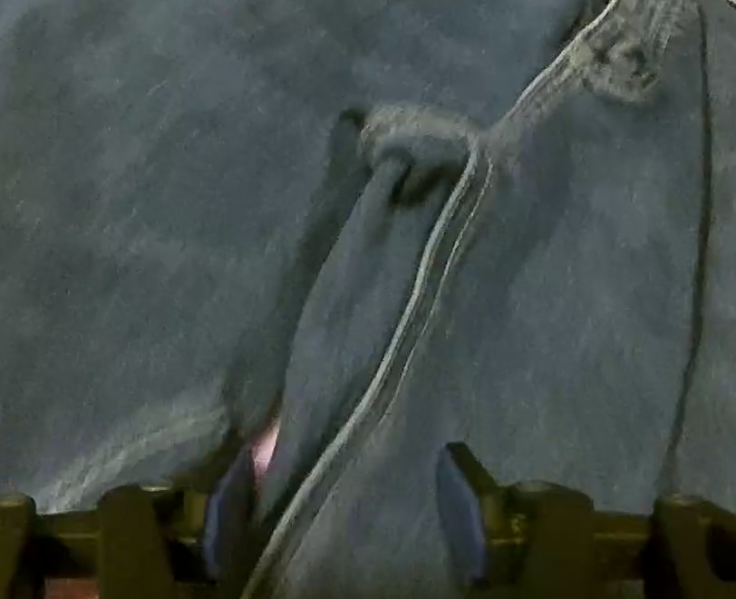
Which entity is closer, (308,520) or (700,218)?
(308,520)

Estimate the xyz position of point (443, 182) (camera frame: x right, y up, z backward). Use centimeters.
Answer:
(1.9, 2.9, -16.7)

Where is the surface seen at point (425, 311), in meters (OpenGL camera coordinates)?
(0.014, -0.003, -0.159)

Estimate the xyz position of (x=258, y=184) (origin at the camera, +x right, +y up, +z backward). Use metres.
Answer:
(-0.027, 0.028, -0.164)

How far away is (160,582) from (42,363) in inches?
3.48

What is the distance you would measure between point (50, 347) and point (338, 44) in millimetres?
112

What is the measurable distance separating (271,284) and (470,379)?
0.052m

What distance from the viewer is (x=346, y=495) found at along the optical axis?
14.5 cm

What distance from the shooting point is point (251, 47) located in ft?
0.582

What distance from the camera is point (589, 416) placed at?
0.158m

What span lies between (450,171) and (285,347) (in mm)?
60

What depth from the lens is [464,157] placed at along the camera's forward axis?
0.555 feet

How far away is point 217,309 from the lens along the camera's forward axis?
153 mm

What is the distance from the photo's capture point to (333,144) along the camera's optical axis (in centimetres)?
17.0

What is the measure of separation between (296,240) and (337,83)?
4.8 cm

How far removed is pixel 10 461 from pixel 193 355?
51mm

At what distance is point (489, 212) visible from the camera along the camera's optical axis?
0.549 ft

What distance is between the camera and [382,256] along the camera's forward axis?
161mm

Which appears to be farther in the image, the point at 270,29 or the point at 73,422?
the point at 270,29

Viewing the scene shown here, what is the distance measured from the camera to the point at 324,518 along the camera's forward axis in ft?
0.467
